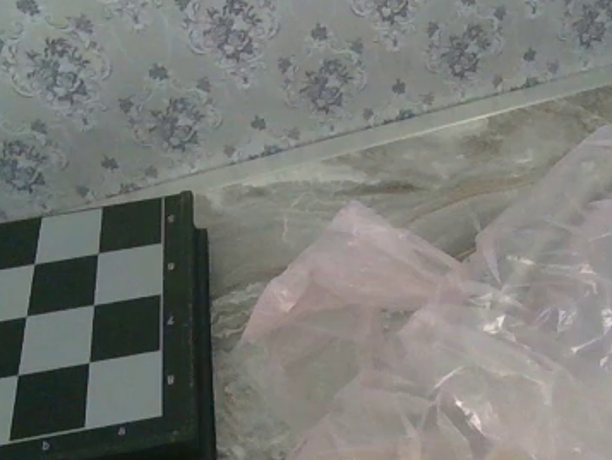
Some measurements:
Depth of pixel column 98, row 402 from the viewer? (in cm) around 37.3 centimetres
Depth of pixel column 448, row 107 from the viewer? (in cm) around 56.2 centimetres
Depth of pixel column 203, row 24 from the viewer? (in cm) around 47.4 centimetres
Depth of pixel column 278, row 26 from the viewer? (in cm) around 48.8 centimetres
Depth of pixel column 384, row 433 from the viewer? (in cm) around 8.6 centimetres
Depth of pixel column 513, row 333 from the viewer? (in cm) around 9.2 centimetres
